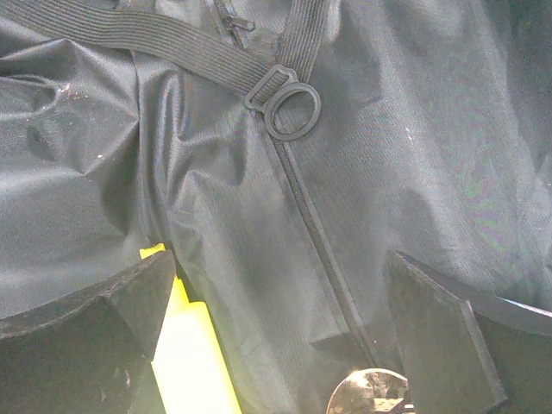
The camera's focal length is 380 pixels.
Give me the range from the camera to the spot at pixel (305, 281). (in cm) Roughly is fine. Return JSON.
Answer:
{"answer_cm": 23}
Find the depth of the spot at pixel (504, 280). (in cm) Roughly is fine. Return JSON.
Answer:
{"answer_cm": 22}
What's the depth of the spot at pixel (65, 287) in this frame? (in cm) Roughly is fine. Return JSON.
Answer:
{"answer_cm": 22}
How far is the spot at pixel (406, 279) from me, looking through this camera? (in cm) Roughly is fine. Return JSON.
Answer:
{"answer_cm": 12}
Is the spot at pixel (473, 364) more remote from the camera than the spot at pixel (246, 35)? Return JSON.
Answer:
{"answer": false}
